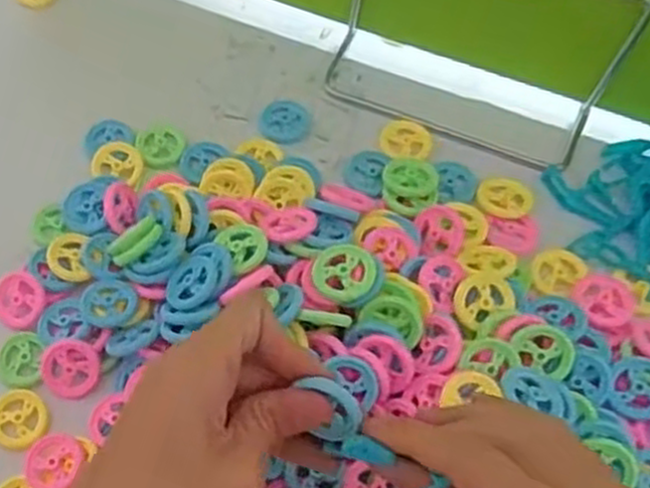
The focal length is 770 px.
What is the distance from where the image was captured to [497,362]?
0.375 metres

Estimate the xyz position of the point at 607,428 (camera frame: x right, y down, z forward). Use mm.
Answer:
(125, 86, 375)

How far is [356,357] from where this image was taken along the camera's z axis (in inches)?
14.35

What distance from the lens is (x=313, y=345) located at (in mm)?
374

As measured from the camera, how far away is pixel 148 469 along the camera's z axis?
24.1 cm

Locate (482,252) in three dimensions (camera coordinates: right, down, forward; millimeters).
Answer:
(78, 7, 421)

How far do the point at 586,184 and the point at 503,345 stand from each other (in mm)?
132

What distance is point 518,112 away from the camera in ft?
1.636

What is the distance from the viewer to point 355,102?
0.487 metres

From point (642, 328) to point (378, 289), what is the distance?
0.455ft

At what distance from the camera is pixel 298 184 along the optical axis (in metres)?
0.428

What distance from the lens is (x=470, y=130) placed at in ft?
1.610

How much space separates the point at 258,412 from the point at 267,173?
0.585ft

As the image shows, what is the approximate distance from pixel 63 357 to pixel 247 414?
0.418ft

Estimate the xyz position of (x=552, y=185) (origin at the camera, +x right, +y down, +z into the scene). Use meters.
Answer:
(0.121, -0.030, 0.465)

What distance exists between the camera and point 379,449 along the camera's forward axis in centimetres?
28.2
